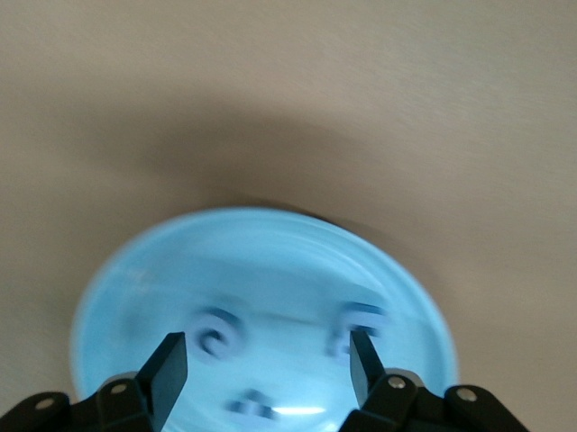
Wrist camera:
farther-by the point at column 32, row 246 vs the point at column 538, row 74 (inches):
1.6
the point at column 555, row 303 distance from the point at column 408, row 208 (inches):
3.8
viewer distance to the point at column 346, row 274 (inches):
7.0
